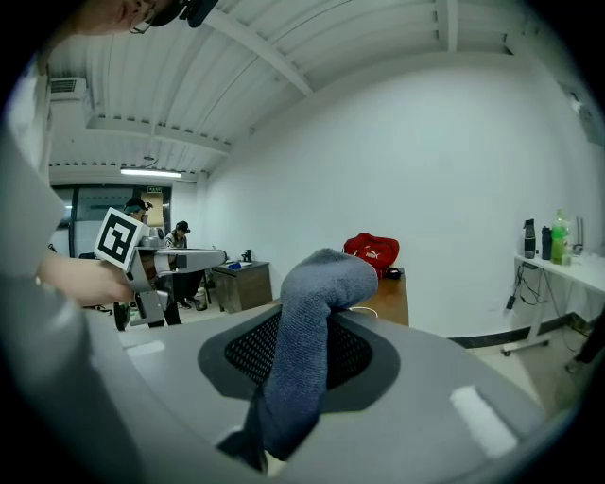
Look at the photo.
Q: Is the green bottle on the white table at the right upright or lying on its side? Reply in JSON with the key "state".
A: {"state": "upright"}
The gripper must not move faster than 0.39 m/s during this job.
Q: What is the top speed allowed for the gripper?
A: 0.39 m/s
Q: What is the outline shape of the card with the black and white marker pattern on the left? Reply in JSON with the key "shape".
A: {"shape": "square"}
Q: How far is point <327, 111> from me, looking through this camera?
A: From the lens, point <327, 111> is about 1.20 m away.
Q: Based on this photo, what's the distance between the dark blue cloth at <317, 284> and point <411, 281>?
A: The distance separating the dark blue cloth at <317, 284> and point <411, 281> is roughly 1.21 m.
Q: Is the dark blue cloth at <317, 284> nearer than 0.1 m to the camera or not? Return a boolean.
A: True
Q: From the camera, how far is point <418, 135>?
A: The range from the camera to point <418, 135> is 0.79 m.
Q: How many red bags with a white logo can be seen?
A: Just one
